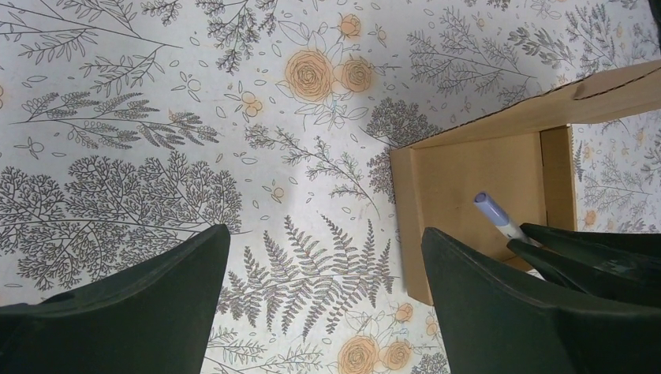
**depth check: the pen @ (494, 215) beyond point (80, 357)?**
yes

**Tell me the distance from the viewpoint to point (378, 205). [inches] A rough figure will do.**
11 in

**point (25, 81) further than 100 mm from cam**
yes

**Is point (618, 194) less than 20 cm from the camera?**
no

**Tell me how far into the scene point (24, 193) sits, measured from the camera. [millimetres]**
196 mm

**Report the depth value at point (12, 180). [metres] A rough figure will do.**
0.19 m

